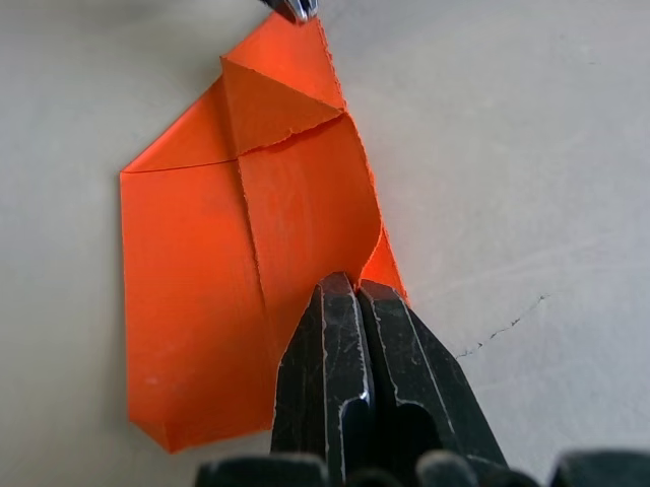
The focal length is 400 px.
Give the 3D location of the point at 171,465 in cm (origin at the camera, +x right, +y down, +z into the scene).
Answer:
(-3.5, 5.1, 8.9)

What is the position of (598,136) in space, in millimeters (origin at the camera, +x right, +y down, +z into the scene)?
(88, -34, 126)

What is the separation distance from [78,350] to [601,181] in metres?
0.155

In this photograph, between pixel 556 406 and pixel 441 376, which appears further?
pixel 556 406

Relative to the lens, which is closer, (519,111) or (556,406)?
(556,406)

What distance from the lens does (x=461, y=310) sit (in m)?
0.104

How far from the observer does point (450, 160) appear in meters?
0.122

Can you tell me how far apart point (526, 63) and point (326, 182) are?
8.6 cm

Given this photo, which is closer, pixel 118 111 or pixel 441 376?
pixel 441 376

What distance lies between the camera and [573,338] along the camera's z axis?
0.331 ft

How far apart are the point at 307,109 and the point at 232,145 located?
0.085ft

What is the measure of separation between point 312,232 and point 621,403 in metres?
0.087

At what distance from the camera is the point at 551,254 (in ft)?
0.363

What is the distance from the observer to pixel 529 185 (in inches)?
4.70

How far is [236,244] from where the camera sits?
11.2 cm

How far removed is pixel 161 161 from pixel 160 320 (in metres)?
0.051

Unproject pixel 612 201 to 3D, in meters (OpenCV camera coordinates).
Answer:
(0.086, -0.012, 0.117)

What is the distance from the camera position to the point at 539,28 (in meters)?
0.142

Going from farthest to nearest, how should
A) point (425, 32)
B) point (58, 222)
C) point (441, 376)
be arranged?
1. point (425, 32)
2. point (58, 222)
3. point (441, 376)

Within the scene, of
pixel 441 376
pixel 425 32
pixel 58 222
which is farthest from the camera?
pixel 425 32

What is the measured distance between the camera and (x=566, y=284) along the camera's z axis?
4.21 inches

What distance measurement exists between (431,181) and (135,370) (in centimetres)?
9.6

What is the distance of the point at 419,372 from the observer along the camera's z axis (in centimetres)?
6.3
